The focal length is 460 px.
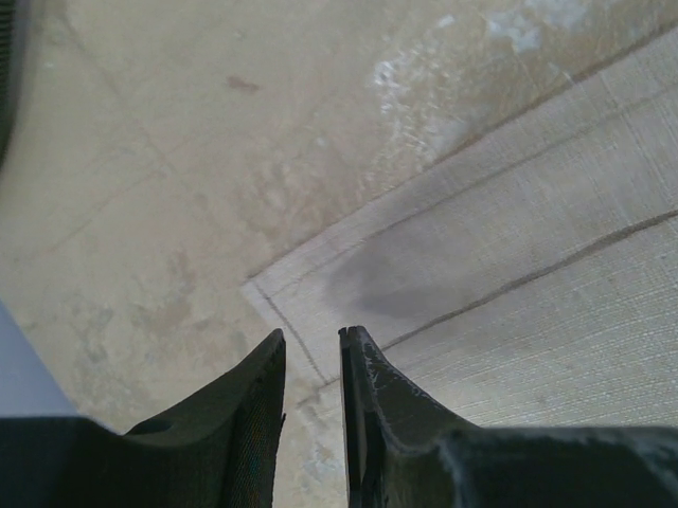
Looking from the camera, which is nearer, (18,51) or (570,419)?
(570,419)

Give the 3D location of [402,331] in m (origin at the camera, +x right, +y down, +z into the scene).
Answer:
(0.022, 0.027, 0.157)

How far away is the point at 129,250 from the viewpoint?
0.218 metres

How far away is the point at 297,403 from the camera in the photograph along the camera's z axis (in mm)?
200

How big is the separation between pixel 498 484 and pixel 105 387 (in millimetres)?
312

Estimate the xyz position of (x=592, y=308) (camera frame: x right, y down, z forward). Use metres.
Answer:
(0.069, 0.015, 0.122)

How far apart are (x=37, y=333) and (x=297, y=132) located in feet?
0.882

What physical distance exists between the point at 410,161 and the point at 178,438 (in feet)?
0.321

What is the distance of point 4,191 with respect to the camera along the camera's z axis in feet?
0.846

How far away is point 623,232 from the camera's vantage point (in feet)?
0.367

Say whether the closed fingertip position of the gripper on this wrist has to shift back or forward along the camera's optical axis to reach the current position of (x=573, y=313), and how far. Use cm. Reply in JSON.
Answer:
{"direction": "back", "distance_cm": 2.3}

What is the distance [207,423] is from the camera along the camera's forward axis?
7.4 cm

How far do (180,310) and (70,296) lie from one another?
0.096m

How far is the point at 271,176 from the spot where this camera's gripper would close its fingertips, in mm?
57

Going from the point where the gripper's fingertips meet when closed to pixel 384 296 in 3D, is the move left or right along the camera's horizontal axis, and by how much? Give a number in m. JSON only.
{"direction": "right", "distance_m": 0.022}

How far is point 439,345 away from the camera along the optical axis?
151 mm

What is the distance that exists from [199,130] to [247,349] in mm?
95

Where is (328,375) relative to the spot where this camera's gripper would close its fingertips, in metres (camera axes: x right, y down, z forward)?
(0.002, 0.022, 0.035)

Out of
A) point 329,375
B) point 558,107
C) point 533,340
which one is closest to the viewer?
point 558,107

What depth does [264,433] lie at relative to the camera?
98 millimetres

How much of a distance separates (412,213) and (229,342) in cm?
11.3

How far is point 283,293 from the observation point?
0.585ft

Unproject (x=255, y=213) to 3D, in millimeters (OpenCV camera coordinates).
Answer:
(-31, -15, 170)

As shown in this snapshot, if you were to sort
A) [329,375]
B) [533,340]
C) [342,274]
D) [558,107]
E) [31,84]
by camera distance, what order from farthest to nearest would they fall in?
[31,84]
[329,375]
[342,274]
[533,340]
[558,107]

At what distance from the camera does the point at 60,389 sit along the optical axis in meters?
0.326

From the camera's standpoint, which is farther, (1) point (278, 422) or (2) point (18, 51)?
(2) point (18, 51)
